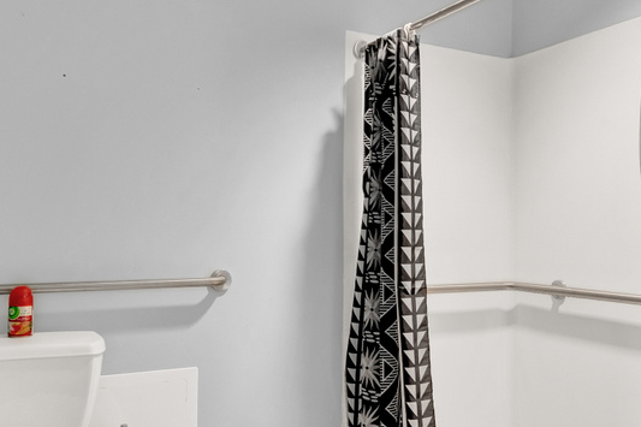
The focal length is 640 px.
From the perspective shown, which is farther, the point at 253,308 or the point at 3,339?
the point at 253,308

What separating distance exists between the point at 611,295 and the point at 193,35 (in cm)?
176

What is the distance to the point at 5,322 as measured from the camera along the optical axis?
2.06 metres

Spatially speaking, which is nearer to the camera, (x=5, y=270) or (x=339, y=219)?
(x=5, y=270)

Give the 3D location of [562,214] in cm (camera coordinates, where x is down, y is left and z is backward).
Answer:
(1, -100, -256)

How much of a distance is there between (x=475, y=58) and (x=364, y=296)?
119 centimetres

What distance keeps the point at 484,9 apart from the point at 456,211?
96cm

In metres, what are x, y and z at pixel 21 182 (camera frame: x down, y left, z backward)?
(-0.09, 0.92, -2.12)

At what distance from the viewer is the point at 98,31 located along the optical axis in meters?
2.23

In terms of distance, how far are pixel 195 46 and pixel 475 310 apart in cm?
155

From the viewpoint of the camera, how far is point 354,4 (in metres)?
2.63

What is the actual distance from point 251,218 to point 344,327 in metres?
0.57

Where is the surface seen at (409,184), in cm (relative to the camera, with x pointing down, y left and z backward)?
(-10, -32, -222)

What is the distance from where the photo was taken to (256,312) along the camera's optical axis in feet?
7.89

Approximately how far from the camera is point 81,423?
1.93 meters

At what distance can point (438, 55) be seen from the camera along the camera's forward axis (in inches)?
106

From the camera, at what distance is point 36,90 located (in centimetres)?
215

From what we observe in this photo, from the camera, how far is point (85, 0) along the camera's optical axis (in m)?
2.22

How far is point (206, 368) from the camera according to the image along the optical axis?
7.60ft

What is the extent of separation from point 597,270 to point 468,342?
0.64m
